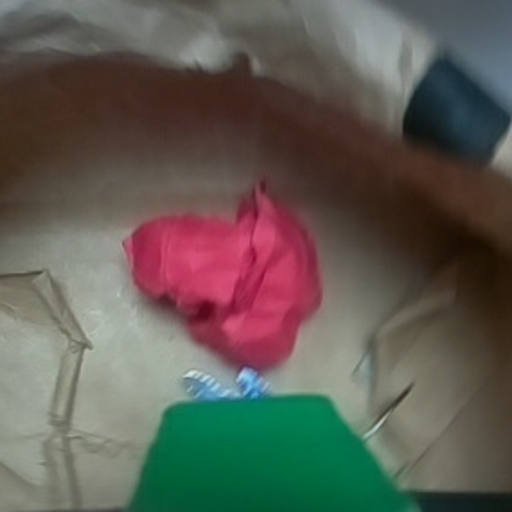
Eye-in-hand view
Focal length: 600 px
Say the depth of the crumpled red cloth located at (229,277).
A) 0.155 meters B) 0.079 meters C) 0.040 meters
A
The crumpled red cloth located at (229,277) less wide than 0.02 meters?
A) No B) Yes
A
